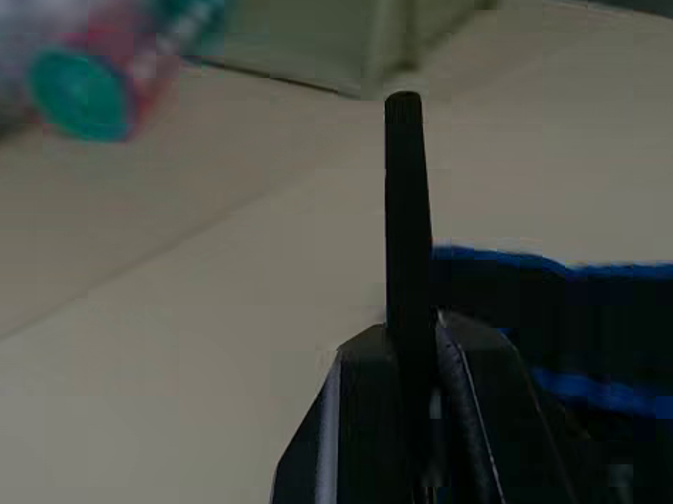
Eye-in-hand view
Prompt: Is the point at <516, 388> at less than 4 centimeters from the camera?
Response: no

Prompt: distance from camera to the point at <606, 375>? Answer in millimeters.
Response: 204

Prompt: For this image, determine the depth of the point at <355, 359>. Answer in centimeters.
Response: 7.3

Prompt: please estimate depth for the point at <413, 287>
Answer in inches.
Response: 3.6

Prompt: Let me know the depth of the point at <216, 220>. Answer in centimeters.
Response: 32.6

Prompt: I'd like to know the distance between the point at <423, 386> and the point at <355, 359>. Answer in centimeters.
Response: 1.3

